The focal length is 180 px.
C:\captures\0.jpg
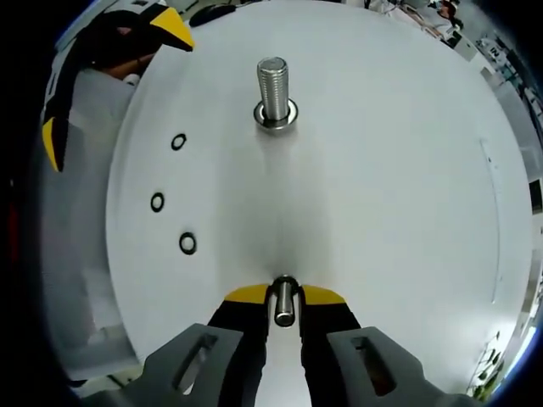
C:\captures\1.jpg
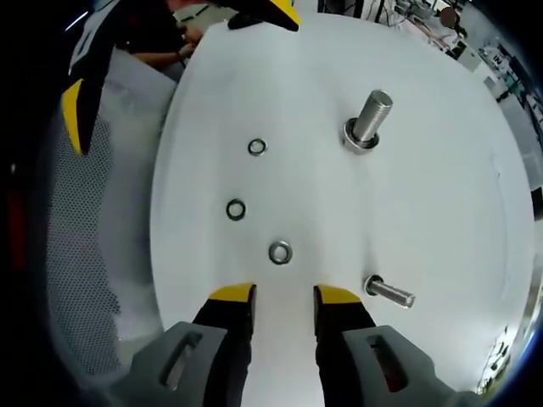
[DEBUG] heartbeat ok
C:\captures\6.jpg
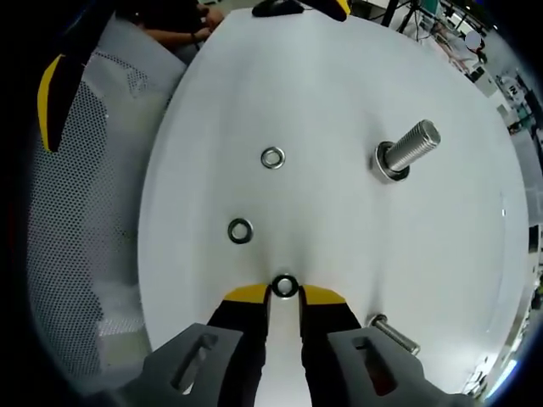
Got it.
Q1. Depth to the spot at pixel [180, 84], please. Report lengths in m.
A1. 0.162

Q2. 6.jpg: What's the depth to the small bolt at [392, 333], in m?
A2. 0.085

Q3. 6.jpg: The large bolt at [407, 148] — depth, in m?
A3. 0.093

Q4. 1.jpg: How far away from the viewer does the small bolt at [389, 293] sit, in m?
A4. 0.098

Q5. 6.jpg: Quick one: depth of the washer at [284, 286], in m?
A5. 0.123

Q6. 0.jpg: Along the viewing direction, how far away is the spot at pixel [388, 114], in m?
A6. 0.144

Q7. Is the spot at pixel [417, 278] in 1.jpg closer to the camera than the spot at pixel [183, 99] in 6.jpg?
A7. Yes

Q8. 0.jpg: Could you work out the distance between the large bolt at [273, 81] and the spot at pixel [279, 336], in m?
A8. 0.186

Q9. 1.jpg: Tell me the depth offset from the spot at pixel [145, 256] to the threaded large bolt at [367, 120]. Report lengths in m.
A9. -0.049

